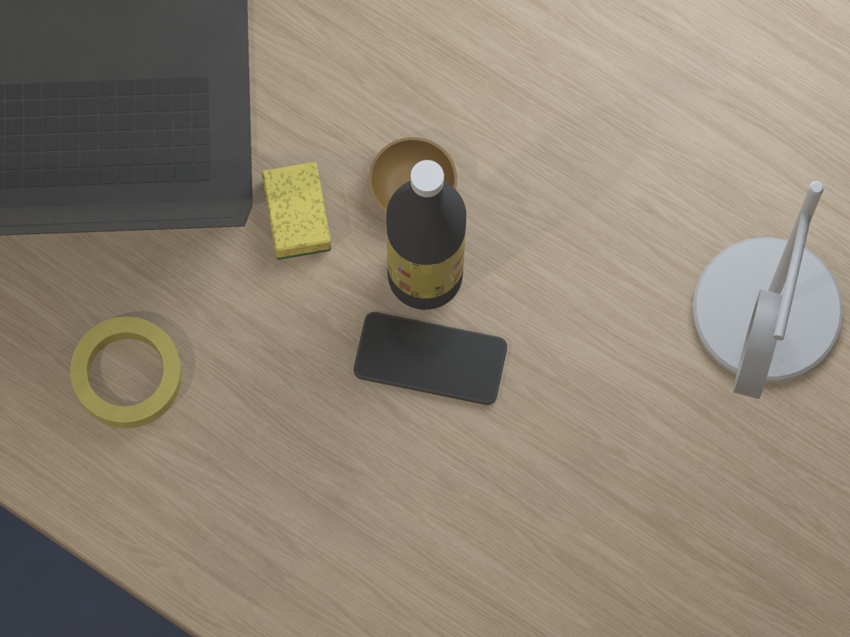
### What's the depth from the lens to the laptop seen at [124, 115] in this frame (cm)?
305

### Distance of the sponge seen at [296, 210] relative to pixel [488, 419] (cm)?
28

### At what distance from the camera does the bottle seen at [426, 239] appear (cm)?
282

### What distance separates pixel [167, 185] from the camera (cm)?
303

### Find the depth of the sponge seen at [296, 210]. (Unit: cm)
300

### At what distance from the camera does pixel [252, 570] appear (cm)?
293

